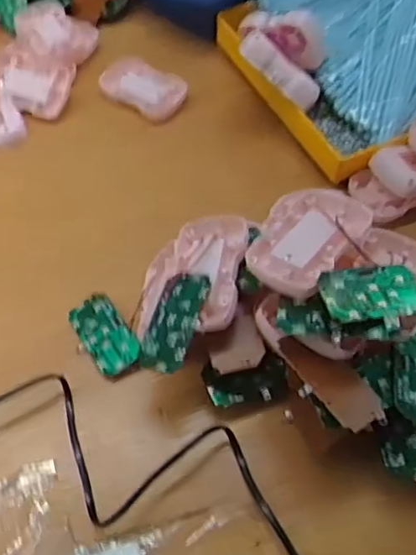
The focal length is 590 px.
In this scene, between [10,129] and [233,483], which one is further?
[10,129]

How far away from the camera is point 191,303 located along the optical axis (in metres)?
0.40

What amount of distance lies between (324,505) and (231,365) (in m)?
0.13

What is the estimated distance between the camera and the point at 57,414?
17.05 inches

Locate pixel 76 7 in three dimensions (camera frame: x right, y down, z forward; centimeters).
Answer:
(-15.1, -30.8, 67.9)

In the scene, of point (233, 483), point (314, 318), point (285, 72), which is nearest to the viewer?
point (314, 318)

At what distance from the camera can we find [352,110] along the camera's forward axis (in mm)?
556

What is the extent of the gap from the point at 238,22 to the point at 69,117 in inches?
7.61

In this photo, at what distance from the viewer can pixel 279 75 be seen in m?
0.55

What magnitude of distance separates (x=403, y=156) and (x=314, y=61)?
0.13m

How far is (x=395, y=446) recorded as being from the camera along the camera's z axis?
0.40 m

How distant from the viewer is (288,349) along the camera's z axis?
38.6 cm

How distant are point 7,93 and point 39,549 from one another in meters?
0.44

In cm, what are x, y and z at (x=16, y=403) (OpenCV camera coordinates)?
(-14.5, 9.6, 43.1)

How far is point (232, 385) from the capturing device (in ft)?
1.44

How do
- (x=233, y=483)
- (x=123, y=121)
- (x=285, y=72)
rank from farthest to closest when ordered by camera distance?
(x=123, y=121) > (x=285, y=72) > (x=233, y=483)

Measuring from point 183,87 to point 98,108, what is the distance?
8.9cm

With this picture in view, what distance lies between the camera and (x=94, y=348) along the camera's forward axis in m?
0.46

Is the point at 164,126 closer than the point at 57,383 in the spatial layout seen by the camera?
No

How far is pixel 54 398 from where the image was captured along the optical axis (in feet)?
1.43

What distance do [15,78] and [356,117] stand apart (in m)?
0.34

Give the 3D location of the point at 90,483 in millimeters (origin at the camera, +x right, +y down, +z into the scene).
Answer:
(-85, 148, 409)

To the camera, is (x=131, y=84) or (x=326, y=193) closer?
(x=326, y=193)
